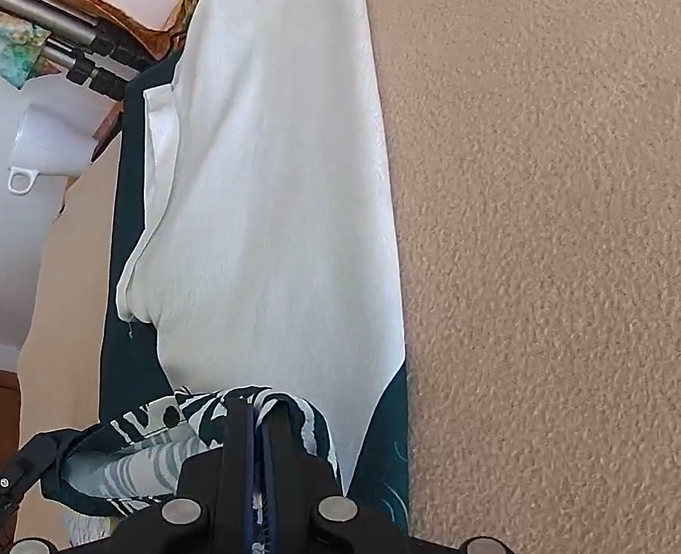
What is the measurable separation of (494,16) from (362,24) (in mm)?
65

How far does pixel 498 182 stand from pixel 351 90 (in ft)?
0.26

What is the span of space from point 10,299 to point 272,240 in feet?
3.90

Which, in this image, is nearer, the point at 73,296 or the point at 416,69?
the point at 416,69

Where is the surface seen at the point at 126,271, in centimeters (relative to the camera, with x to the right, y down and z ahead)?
(-12.2, -0.4, 25.7)

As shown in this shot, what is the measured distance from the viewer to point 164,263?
9.06 inches

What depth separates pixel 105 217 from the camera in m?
0.37

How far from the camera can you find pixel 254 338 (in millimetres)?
188

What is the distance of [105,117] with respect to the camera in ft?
1.72

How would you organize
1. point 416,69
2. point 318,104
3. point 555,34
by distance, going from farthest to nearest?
point 318,104, point 416,69, point 555,34

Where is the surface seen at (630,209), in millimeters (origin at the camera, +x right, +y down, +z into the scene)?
(74, -17, 106)

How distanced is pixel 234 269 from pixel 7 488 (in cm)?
17.6

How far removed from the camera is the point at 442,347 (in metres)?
0.14

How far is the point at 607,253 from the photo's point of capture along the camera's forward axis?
108 mm

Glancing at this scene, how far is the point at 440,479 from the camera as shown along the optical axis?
123 millimetres

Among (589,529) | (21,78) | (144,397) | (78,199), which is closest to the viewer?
(589,529)

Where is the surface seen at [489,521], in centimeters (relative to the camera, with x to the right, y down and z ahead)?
(4.1, 6.2, 11.0)

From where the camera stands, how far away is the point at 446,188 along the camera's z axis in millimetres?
147

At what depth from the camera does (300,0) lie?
0.23m

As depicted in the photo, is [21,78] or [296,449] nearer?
[296,449]

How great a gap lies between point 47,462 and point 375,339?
0.20 metres

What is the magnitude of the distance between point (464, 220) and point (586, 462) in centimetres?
7.6

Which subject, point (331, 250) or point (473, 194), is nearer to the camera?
point (473, 194)
